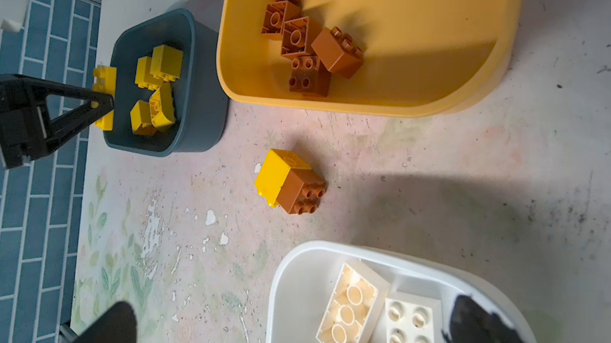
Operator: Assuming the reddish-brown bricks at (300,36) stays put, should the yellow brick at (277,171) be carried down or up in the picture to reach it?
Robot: up
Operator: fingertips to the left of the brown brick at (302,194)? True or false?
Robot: true
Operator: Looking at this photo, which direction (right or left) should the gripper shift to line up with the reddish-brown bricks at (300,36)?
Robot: right
